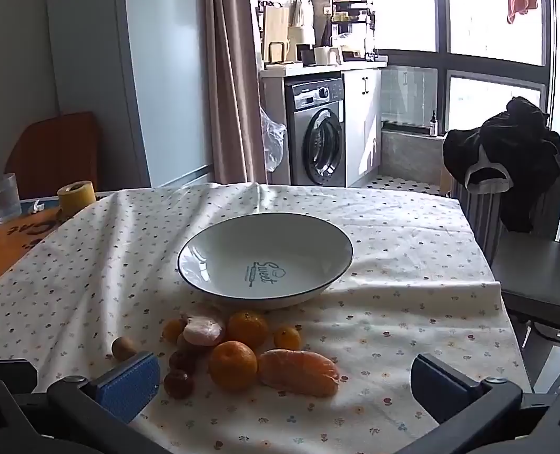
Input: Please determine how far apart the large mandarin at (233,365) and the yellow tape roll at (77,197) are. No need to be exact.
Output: Roughly 594 mm
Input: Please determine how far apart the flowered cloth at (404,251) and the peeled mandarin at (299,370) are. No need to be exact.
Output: Roughly 263 mm
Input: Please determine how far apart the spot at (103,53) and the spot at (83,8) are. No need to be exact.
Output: Roughly 220 mm
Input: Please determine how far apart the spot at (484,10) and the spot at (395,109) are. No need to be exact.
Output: Roughly 1113 mm
